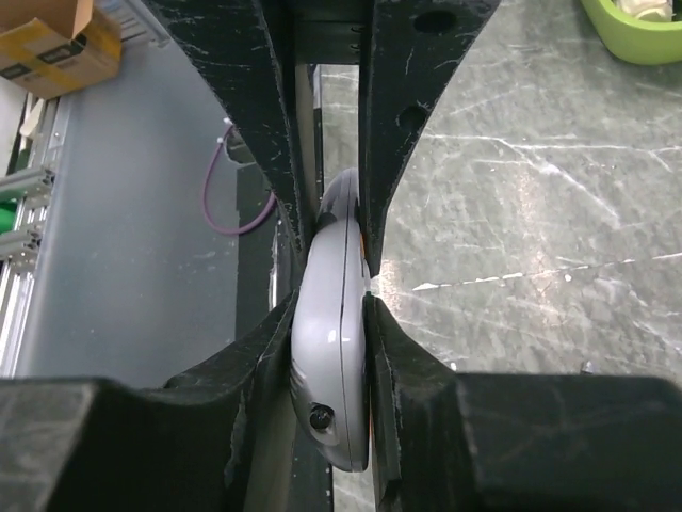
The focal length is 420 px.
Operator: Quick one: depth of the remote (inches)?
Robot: 3.7 inches
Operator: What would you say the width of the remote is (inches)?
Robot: 0.6 inches
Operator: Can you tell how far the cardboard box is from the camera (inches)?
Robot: 26.3 inches
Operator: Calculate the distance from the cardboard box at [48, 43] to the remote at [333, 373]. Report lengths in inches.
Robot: 32.8 inches
